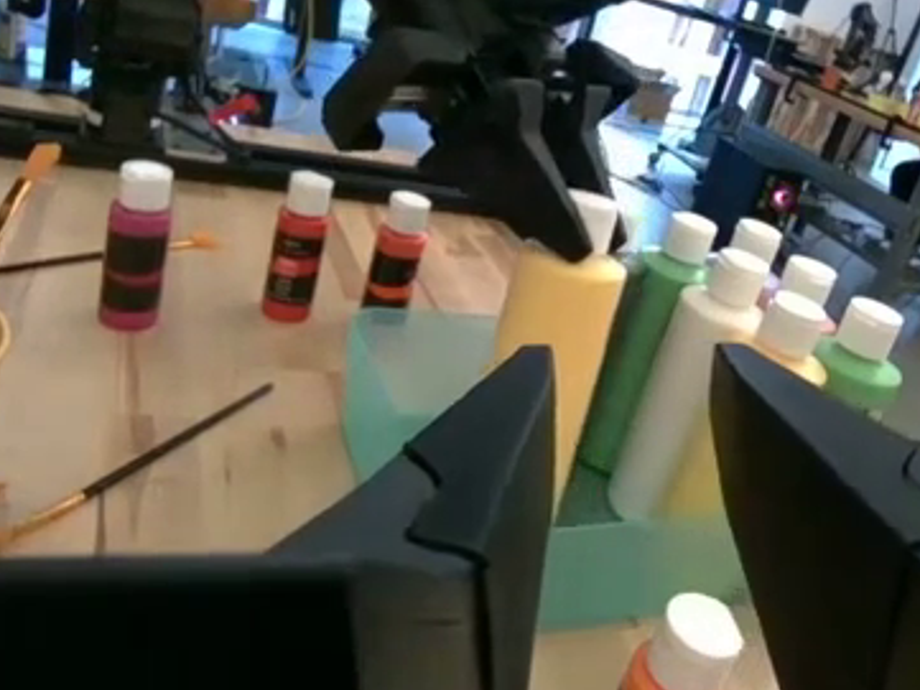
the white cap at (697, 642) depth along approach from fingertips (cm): 10.4
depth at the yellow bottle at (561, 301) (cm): 34.9
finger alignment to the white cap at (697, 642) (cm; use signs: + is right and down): 2.9, 15.4
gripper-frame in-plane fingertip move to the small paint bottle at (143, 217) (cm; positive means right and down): -25.5, 9.6
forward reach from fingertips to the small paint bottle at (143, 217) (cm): 34.9
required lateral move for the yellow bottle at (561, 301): left
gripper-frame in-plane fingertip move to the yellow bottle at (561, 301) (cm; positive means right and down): -1.5, 9.0
